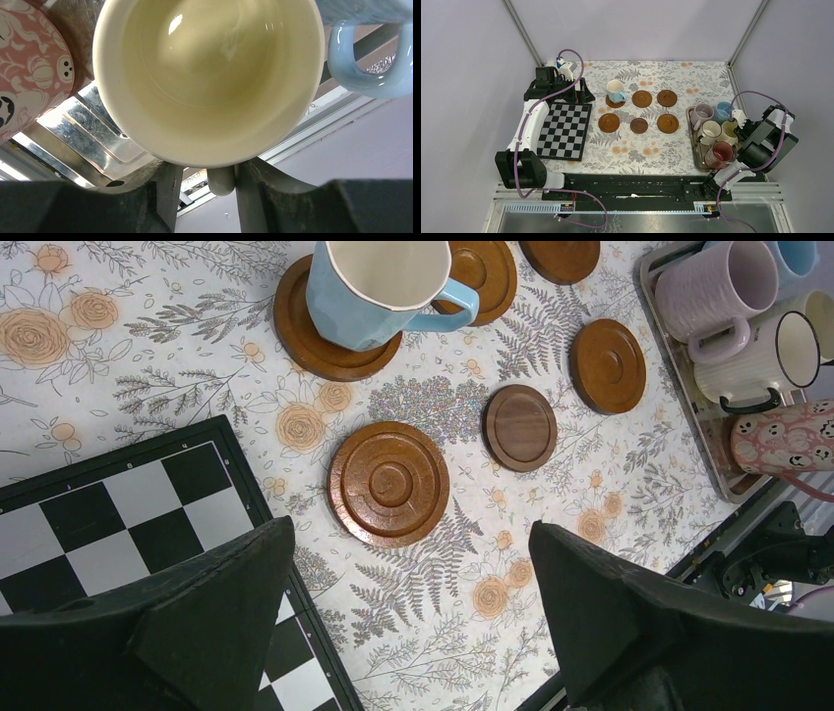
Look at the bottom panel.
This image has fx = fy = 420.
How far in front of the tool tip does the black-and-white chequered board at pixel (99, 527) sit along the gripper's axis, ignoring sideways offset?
Approx. 7.0 cm
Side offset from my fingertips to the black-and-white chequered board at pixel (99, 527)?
20.6 cm left
